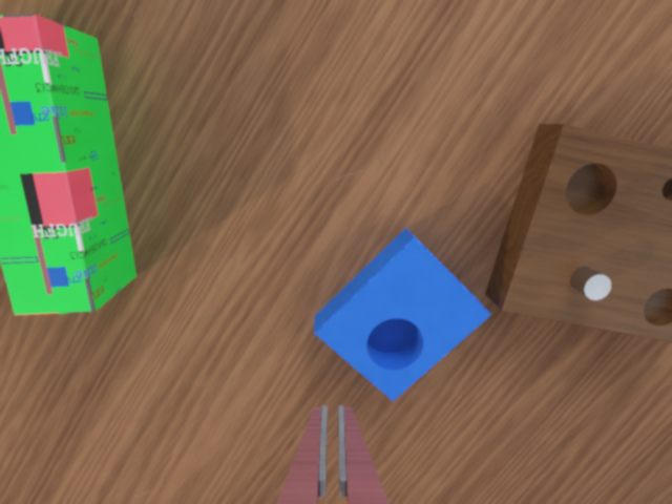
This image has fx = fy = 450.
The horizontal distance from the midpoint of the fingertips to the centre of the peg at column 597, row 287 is 5 inches.
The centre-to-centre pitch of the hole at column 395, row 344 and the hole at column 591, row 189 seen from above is 4 inches.
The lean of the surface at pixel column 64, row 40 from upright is 0°.
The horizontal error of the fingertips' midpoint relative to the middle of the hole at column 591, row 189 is 5 inches.
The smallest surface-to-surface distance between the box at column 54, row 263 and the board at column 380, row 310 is 3 inches.
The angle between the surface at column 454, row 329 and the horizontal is 0°.
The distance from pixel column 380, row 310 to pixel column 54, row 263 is 5 inches.
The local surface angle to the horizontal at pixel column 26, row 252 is 0°.
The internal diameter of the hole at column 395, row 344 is 1 inch.
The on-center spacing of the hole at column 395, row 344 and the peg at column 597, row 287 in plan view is 3 inches.
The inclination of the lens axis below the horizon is 74°.
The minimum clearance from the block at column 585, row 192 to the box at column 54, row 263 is 7 inches.
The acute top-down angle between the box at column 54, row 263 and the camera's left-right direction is 88°.
